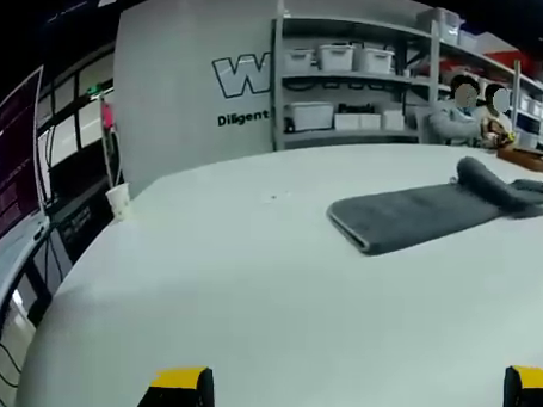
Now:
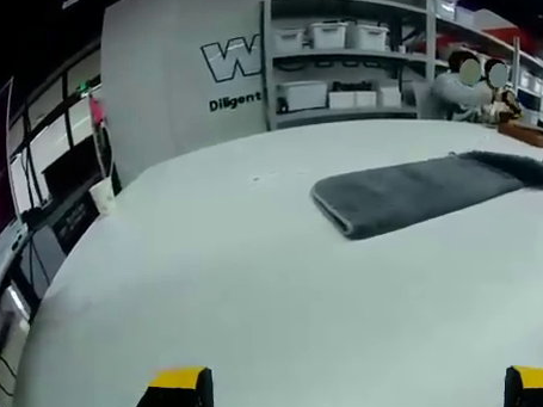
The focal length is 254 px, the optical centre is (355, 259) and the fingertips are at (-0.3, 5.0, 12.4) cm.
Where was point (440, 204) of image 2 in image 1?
[444, 226]
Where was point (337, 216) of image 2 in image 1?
[353, 234]
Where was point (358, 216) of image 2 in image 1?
[372, 235]
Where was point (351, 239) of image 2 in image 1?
[367, 255]
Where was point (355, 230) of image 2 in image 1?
[371, 248]
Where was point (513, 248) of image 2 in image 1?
[506, 265]
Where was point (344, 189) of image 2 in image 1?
[357, 210]
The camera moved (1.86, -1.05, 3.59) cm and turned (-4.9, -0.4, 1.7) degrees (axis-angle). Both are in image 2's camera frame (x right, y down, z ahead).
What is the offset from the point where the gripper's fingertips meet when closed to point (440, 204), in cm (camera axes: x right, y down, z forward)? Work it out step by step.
In image 1: (444, 226)
Lens distortion: small
With the camera's turn undone = (444, 226) rotated by (4.9, 0.4, -1.7) degrees = (446, 201)
Disparity in x = 446 - 440 = 6 px, too small to triangulate
Depth ~ 31.1 cm
Right of the camera ~ 11.1 cm
Down from the camera ~ -7.1 cm
Offset = (right, down, depth) - fingertips = (11.1, -7.1, 31.1) - (-0.3, 5.0, 12.4) = (11.4, -12.1, 18.7) cm
Between the fingers? no
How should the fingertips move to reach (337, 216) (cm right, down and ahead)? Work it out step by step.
In image 1: (353, 234)
Lens distortion: small
With the camera's turn undone = (353, 234) rotated by (4.9, 0.4, -1.7) degrees = (354, 212)
Disparity in x = 354 - 337 = 17 px
Pixels from centre = 354 - 355 = -1 px
Depth = (focal length * move right - pixels from centre * move ahead) / disparity = (254 * 1.86 - (-1) * 3.59) / 17 = (472.44 - (-3.59)) / 17 = 476.03 / 17 = 28.0 cm
Right of the camera = (x - centre x) * depth / focal length = (337 - 355) * 28.0 / 254 = -2.0 cm
Down from the camera = (y - centre y) * depth / focal length = (216 - 259) * 28.0 / 254 = -4.7 cm
Offset = (right, down, depth) - fingertips = (-2.0, -4.7, 28.0) - (-0.3, 5.0, 12.4) = (-1.7, -9.7, 15.6) cm
Between the fingers? no
